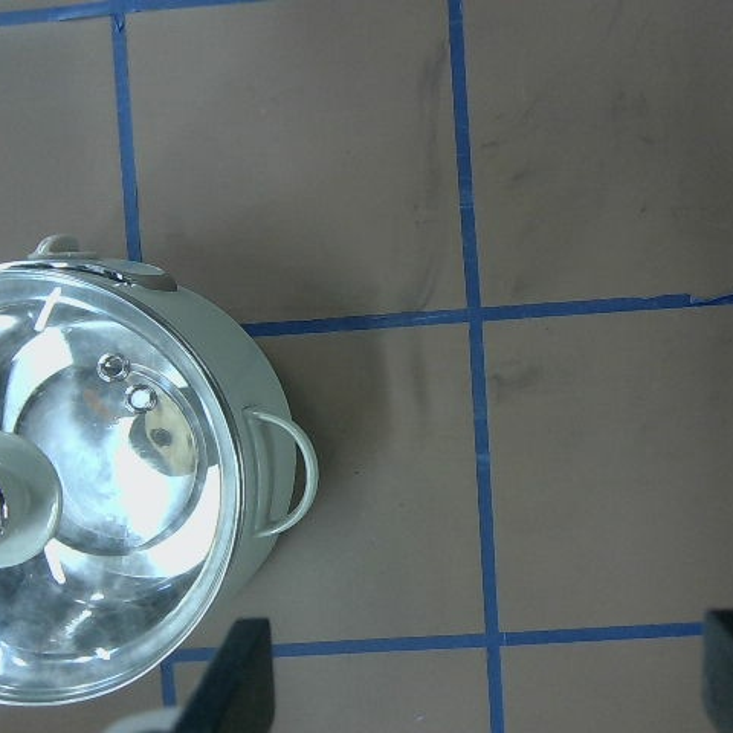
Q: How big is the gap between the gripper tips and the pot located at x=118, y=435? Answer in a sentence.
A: The Euclidean distance from the gripper fingertips to the pot is 385 millimetres.
